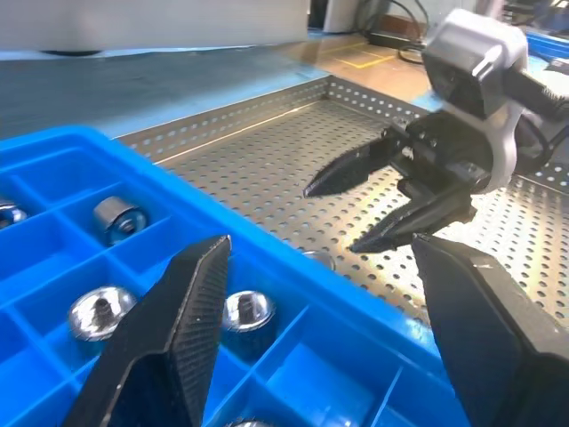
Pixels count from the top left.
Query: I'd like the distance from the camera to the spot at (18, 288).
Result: 8.2 inches
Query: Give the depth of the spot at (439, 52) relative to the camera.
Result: 7.1 inches
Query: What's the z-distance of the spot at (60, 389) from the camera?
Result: 5.5 inches
